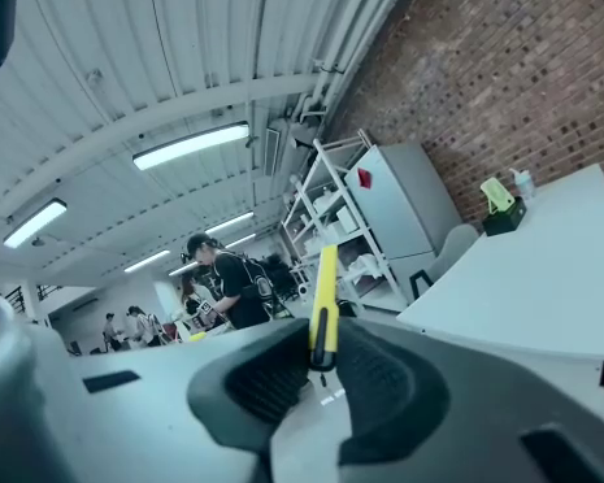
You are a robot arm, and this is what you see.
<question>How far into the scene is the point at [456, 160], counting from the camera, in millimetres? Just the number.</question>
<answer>1208</answer>
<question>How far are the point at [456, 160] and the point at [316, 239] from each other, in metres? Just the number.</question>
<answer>2.12</answer>
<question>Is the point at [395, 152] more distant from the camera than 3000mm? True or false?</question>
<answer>false</answer>
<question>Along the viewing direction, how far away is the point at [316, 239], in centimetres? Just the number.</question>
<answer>297</answer>
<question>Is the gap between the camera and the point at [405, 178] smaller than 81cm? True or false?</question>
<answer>false</answer>
